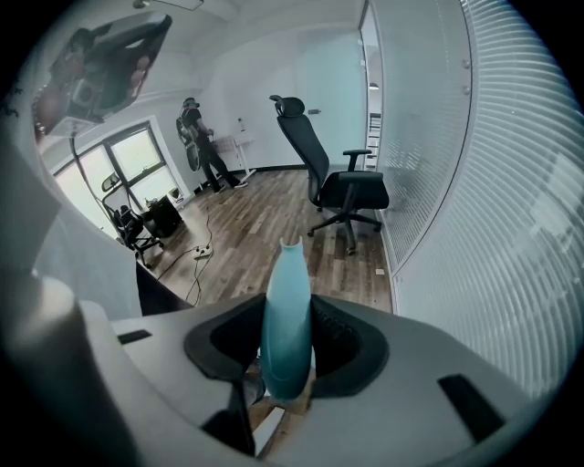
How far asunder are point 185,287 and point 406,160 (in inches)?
81.22

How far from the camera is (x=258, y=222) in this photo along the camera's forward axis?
1.59 m

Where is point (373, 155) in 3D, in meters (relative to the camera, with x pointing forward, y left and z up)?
(2.233, -1.609, 1.425)

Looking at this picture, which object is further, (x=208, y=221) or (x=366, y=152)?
(x=208, y=221)

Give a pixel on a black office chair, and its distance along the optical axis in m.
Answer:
[334,186], 1.030 m

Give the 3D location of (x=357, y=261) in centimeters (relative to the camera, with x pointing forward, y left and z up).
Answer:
(101.0, -52.9, -26.0)

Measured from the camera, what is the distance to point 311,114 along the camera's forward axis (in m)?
1.87

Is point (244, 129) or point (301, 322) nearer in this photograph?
point (301, 322)

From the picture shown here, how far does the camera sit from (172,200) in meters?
2.26

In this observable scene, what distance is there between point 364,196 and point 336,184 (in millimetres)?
294

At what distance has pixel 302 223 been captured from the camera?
1457mm

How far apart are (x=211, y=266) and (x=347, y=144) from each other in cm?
270.1

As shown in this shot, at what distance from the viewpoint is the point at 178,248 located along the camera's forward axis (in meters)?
1.44

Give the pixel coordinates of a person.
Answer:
(202, 146)

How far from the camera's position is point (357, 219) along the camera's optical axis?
118.2cm

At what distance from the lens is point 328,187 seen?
1.04 meters

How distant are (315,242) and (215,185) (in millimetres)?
2274

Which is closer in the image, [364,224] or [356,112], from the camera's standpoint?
[364,224]

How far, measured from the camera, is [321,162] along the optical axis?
966 mm
